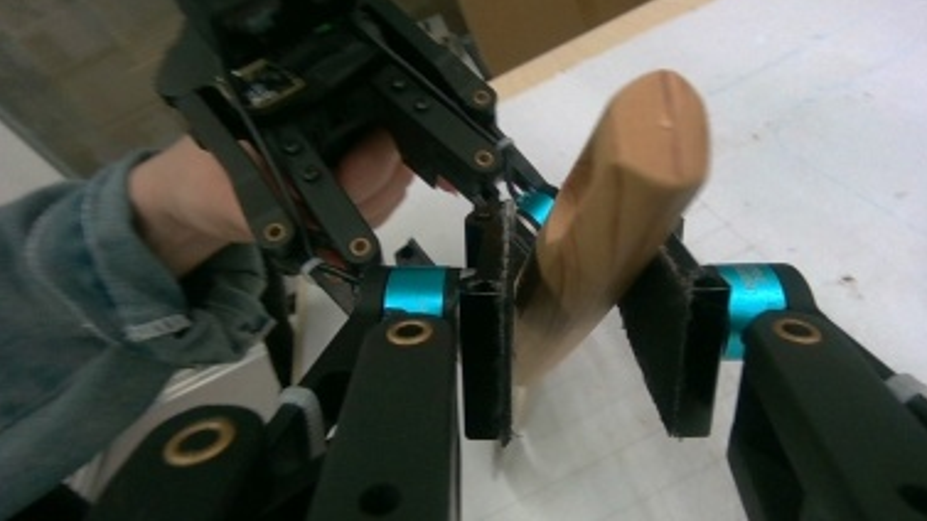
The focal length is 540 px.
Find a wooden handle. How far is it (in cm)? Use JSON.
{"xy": [642, 165], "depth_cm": 6.9}
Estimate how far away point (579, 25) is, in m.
1.800
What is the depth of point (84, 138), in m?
2.303
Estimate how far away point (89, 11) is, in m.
2.077
